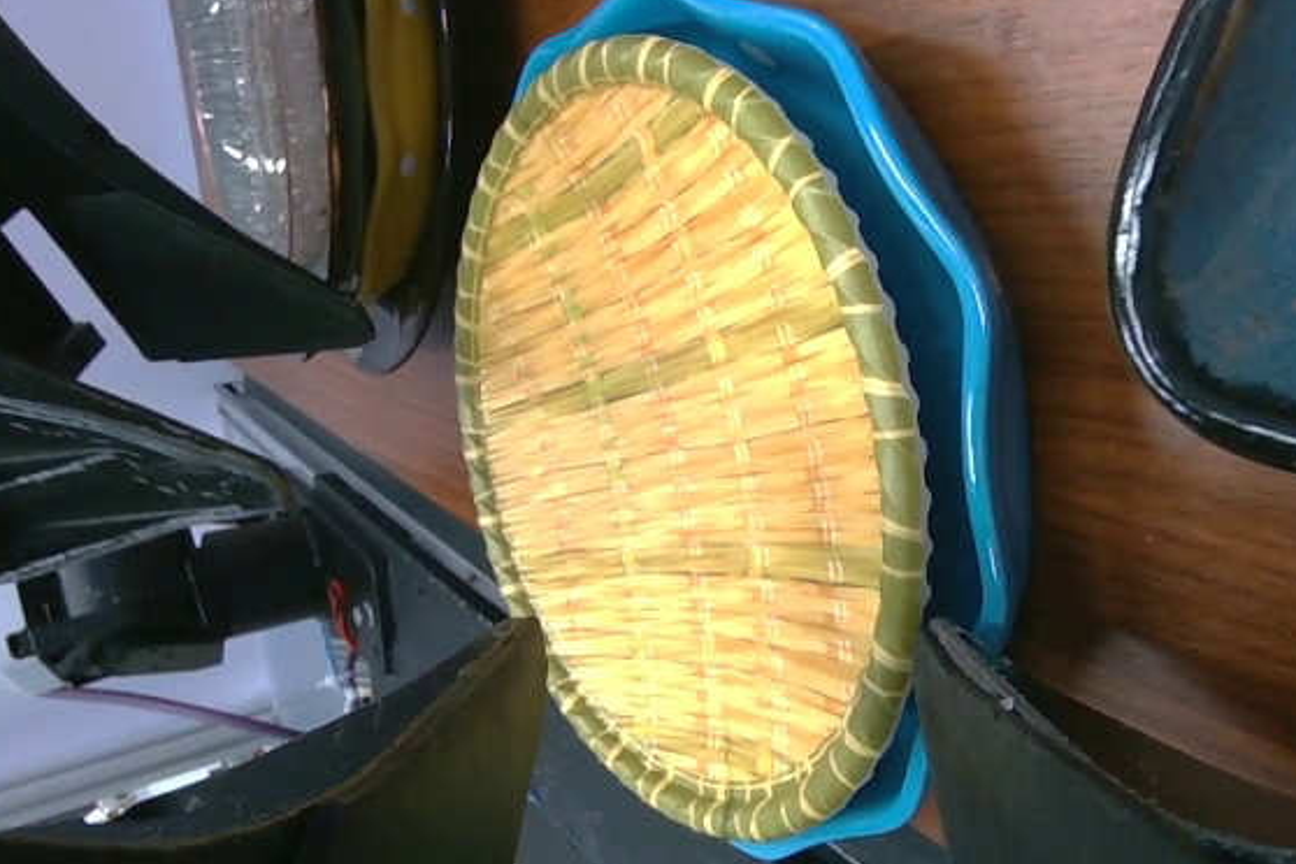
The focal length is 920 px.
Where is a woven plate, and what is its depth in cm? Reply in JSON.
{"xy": [693, 440], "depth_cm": 21.0}
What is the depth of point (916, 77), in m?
0.164
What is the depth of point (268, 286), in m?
0.253
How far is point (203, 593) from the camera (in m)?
0.479
